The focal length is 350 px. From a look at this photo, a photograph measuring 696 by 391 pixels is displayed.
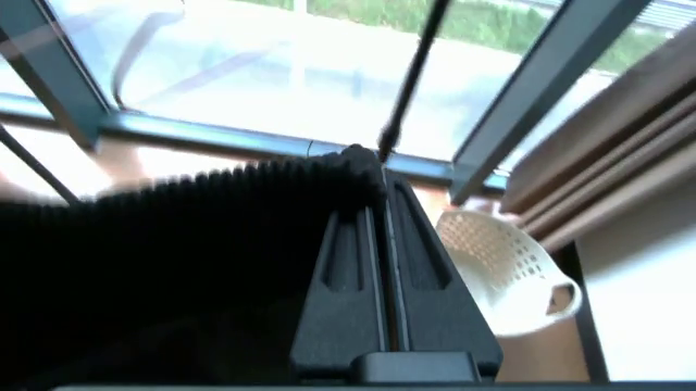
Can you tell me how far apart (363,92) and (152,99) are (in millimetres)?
841

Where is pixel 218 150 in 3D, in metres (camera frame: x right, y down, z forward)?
(-0.534, -0.193, 1.469)

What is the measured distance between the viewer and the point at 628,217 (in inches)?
47.57

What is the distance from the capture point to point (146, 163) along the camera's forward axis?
1402mm

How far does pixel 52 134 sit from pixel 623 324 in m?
2.249

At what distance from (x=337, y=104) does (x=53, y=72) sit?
95.1cm

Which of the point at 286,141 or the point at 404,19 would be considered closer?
the point at 404,19

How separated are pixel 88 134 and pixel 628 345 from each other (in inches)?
81.99

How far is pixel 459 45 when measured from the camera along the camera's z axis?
1.078 metres

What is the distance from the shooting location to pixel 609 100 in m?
0.963

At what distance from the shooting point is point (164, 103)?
1.412m

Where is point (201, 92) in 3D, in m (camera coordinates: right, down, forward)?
(-0.553, -0.398, 1.343)

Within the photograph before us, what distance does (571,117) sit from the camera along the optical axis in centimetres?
108.7

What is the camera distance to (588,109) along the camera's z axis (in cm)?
102.7

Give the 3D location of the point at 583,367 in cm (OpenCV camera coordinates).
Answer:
(90.7, 65.5, 132.8)

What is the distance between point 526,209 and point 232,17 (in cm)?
125.8

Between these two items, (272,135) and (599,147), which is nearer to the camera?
(599,147)

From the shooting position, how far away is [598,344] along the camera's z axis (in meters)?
1.299

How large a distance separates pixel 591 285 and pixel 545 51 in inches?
36.68

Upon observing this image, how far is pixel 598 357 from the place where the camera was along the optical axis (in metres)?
1.291
